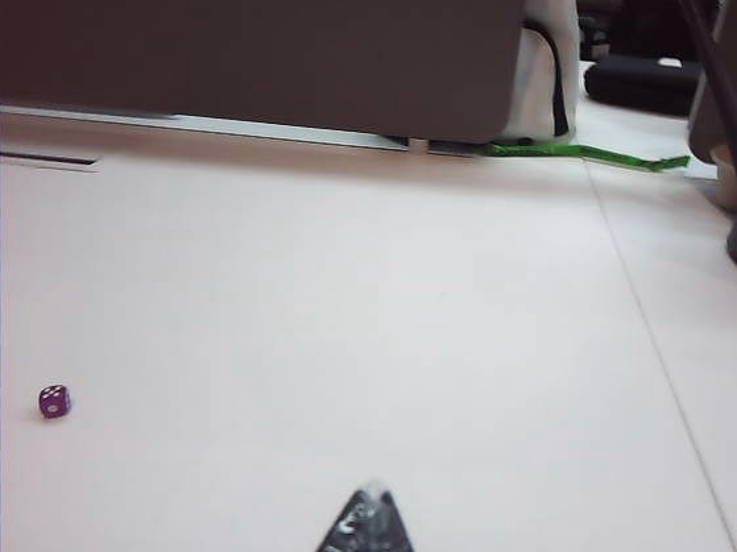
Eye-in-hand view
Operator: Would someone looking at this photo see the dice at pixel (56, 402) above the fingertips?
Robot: yes
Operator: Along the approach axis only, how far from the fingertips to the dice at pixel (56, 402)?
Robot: 15.8 centimetres
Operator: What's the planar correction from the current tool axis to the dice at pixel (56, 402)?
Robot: 18.4 centimetres left, 14.1 centimetres down
